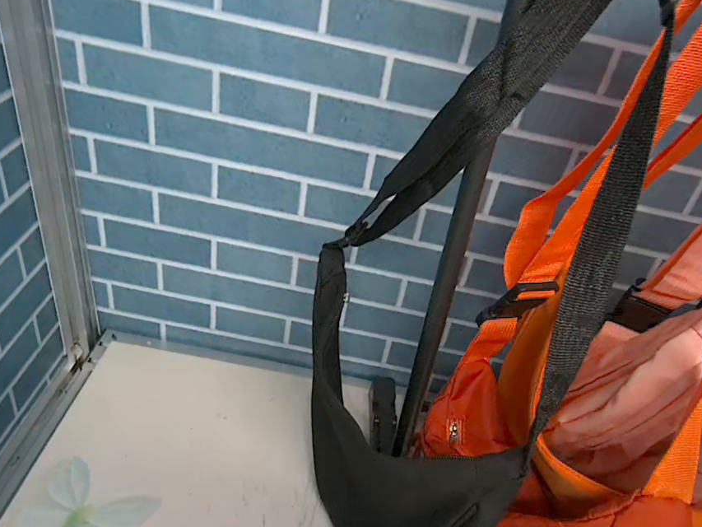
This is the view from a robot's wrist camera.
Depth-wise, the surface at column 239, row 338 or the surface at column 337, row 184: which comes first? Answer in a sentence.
When the surface at column 239, row 338 and the surface at column 337, row 184 are compared by distance to the camera, the closer is the surface at column 337, row 184.
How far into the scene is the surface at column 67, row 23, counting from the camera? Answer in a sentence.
From the viewpoint of this photo, the surface at column 67, row 23 is 21.3 inches away.
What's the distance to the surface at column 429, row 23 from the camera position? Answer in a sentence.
The surface at column 429, row 23 is at a depth of 20.0 inches.
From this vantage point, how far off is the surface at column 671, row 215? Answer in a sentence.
The surface at column 671, row 215 appears at a camera distance of 22.1 inches.
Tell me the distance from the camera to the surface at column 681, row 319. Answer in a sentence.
The scene depth at the surface at column 681, row 319 is 15.1 inches.
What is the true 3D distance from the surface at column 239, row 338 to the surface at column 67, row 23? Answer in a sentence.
The real-world distance between the surface at column 239, row 338 and the surface at column 67, row 23 is approximately 13.9 inches.
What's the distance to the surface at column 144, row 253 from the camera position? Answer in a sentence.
The surface at column 144, row 253 lies at roughly 25.6 inches from the camera.
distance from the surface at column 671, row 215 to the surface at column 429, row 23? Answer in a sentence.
Taking depth into account, the surface at column 671, row 215 and the surface at column 429, row 23 are 11.7 inches apart.
